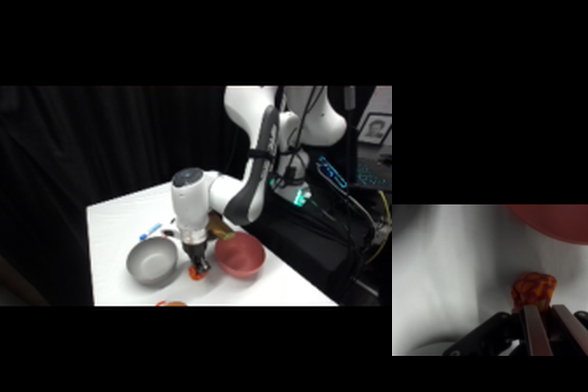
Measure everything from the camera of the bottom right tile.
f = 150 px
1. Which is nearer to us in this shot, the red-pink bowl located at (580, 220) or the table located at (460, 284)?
red-pink bowl
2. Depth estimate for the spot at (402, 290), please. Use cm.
18.1
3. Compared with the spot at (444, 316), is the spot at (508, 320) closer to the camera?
Yes.
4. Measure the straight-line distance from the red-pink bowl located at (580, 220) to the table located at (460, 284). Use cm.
13.9
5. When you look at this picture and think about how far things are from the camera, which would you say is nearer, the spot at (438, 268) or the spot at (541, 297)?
spot at (541, 297)
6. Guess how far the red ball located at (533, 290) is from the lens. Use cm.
12.8
